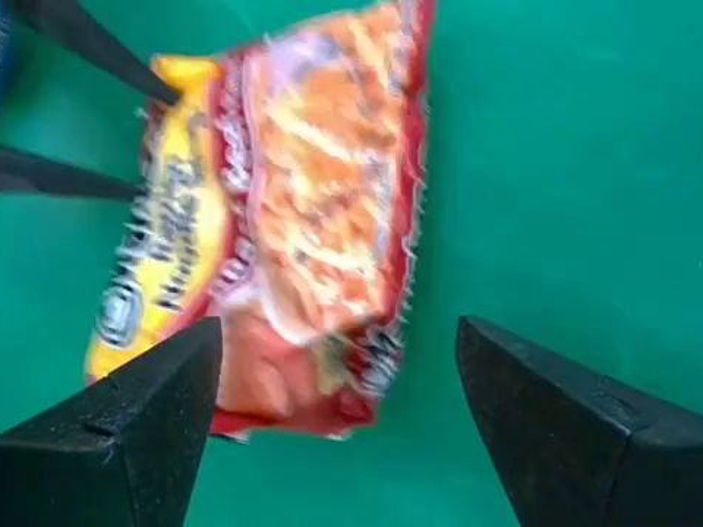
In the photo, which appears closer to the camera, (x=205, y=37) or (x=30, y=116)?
(x=205, y=37)

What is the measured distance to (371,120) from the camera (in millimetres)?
134

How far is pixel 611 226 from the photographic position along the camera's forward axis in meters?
0.139

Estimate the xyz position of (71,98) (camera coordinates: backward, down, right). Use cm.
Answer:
(-21.8, -8.0, -13.6)

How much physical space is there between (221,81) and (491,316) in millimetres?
111

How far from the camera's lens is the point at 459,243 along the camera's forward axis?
15.1 cm

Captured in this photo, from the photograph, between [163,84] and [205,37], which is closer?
[163,84]

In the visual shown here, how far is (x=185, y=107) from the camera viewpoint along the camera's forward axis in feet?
0.513

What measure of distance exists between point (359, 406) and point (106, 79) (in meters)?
0.187

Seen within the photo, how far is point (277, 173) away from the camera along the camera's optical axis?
0.138 metres

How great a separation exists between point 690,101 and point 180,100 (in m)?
0.153

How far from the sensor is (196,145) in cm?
15.0

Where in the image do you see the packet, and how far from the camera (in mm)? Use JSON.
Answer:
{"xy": [279, 220], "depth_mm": 135}

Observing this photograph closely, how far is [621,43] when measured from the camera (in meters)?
0.144

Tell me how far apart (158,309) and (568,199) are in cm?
12.6

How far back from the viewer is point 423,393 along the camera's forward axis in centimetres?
14.9

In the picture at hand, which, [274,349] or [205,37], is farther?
[205,37]

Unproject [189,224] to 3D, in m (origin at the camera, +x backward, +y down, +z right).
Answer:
(-0.146, -0.012, -0.051)
